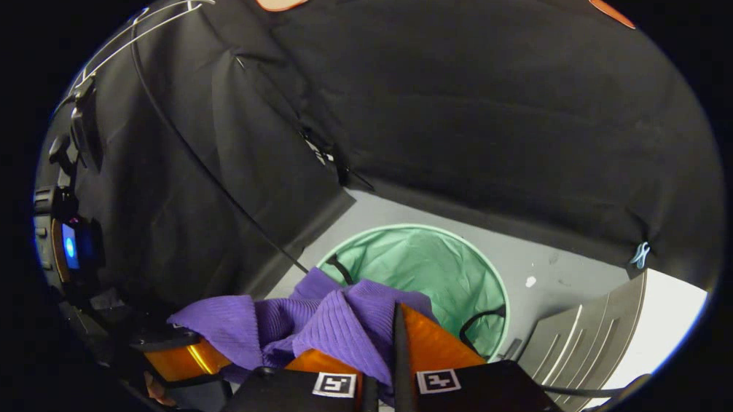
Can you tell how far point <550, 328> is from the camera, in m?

It's roughly 0.38 m from the lens.

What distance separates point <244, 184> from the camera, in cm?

I'd estimate 81 cm.

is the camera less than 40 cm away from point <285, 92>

No

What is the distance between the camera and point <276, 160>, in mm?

I'd estimate 867 mm.

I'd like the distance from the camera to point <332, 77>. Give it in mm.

I'd estimate 650 mm.

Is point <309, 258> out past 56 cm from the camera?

Yes

